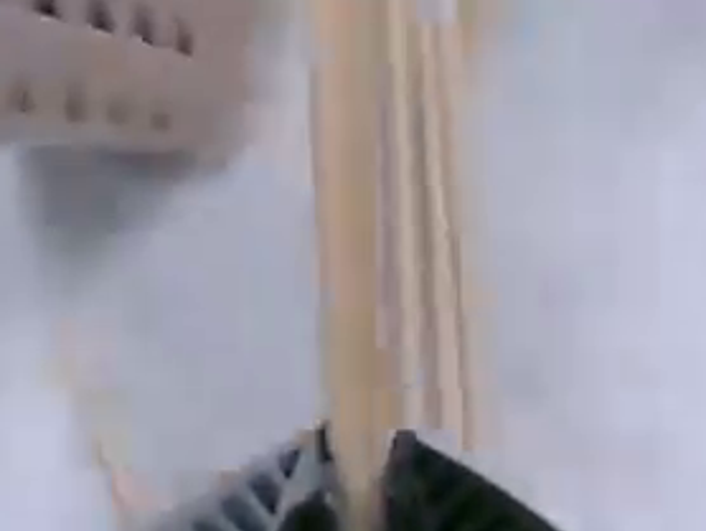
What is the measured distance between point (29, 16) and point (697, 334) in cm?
14.4

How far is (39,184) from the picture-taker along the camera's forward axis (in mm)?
284

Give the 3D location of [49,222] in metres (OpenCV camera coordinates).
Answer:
(-0.074, -0.010, 0.284)

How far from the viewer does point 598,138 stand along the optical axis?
240 millimetres

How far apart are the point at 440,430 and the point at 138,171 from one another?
9.4 centimetres

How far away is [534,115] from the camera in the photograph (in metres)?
0.24

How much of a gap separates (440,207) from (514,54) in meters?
0.04

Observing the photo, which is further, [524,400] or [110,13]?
[524,400]

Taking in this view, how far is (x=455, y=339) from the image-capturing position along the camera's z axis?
0.25 metres

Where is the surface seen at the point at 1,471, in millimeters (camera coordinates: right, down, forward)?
(-87, 51, 292)

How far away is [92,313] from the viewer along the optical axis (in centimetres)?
28.2

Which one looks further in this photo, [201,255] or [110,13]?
[201,255]

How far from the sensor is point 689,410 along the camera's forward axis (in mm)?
237

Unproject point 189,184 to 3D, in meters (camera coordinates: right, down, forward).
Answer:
(-0.038, -0.019, 0.271)

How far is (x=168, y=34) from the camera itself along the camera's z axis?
0.22m

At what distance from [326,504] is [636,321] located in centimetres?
13.5

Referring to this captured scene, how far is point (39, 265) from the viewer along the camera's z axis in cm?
28.5

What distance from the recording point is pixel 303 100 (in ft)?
0.86

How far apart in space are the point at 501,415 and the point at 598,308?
1.26 inches

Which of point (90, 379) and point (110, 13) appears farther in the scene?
point (90, 379)
